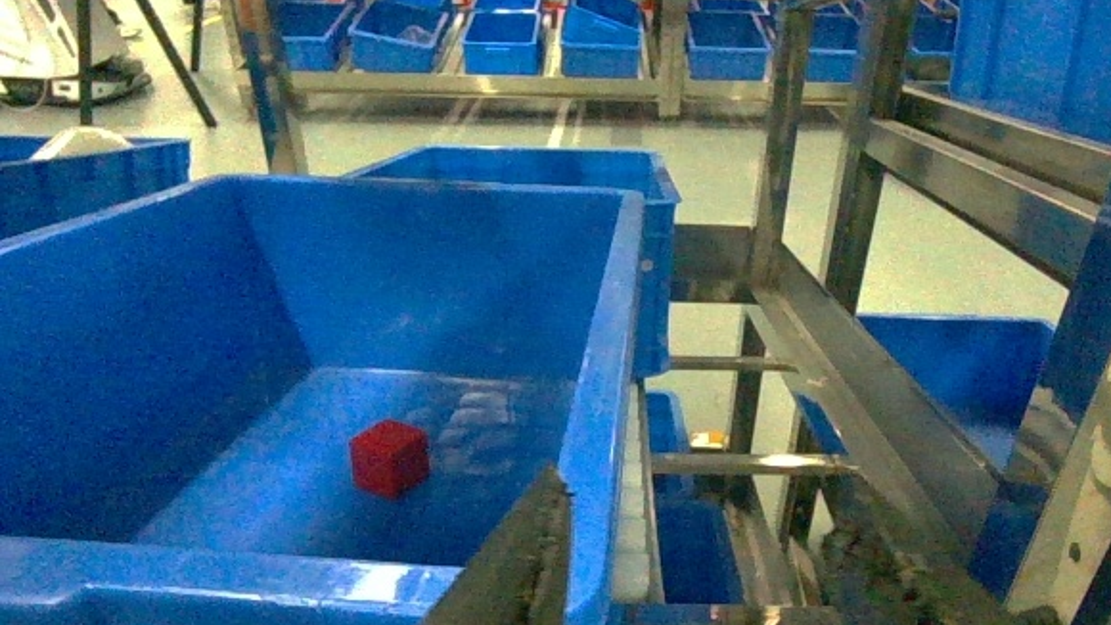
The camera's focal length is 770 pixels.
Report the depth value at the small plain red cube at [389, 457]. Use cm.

48.7 cm

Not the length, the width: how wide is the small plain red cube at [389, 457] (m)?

0.049 m

